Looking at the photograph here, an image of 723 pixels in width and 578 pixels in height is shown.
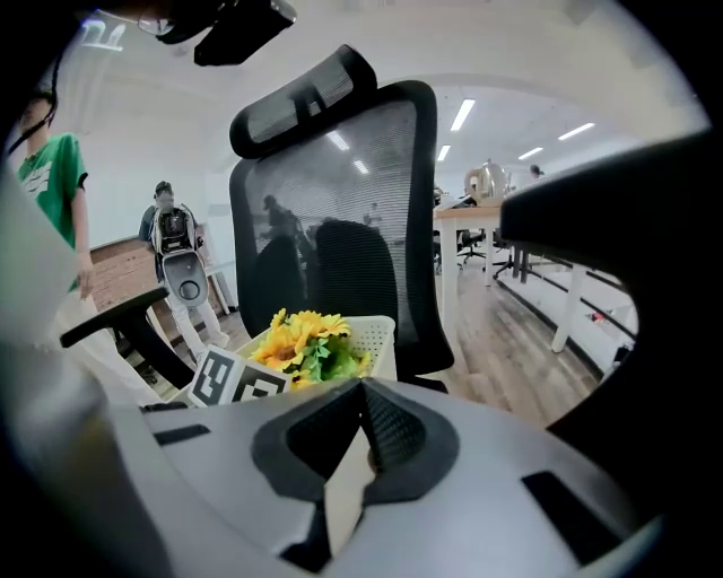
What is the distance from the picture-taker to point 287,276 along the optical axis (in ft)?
1.136

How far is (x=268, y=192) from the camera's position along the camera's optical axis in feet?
1.106

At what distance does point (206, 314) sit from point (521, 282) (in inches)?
126.94

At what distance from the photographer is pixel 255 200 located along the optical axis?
35.0cm

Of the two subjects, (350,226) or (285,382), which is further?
(350,226)

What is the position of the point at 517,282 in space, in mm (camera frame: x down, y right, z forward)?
(-98, 1658, 1441)

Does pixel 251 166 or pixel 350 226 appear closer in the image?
pixel 350 226

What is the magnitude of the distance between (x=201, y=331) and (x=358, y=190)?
275.8 cm

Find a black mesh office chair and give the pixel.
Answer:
[338,215]

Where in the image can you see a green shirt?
(51, 186)

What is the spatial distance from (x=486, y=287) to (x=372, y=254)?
1.935m

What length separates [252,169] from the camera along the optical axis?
1.129 ft

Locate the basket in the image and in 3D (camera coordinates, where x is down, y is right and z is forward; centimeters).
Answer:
(372, 338), at (7.9, 2.0, 28.9)

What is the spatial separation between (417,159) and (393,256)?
16.5cm

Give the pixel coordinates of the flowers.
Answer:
(302, 346)

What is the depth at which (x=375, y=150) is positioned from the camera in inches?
9.83

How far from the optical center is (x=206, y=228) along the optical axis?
189.2 cm

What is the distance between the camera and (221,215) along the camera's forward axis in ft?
6.760

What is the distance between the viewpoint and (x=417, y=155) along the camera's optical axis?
0.741ft

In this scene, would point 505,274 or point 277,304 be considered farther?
point 505,274

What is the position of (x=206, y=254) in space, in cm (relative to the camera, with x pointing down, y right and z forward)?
(-54.5, -223.5, 197.2)
